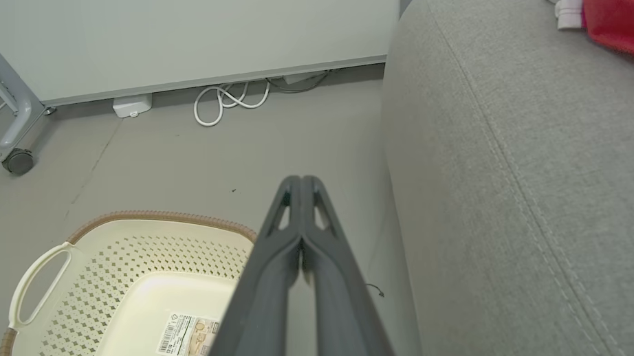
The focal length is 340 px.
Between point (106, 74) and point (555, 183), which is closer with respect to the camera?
point (555, 183)

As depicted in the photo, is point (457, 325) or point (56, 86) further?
point (56, 86)

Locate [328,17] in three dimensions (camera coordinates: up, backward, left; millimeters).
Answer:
(343, -703, -24)

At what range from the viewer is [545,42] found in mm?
264

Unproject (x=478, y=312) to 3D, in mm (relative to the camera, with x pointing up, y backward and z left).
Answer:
(-83, -211, -100)

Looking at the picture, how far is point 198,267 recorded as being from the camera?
51.9cm

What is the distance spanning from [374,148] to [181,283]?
440 millimetres

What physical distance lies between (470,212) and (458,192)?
0.068ft

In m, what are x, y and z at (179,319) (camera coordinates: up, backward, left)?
(-0.213, -0.498, 0.207)

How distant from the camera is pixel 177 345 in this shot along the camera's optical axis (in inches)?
18.67

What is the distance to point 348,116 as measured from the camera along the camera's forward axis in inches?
30.31

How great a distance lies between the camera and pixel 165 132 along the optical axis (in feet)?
2.63

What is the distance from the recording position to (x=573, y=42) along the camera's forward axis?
0.839ft

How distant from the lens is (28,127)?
2.557ft

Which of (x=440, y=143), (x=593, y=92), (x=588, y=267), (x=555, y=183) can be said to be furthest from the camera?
(x=440, y=143)

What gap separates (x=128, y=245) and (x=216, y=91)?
506mm

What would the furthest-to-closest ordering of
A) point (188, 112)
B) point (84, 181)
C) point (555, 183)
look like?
1. point (188, 112)
2. point (84, 181)
3. point (555, 183)

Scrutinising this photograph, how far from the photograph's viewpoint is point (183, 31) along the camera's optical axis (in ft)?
2.31

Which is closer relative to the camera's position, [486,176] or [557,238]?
[557,238]

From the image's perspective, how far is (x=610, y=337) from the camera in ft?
0.49

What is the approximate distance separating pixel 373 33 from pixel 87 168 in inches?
28.53

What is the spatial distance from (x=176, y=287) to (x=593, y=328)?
0.53m
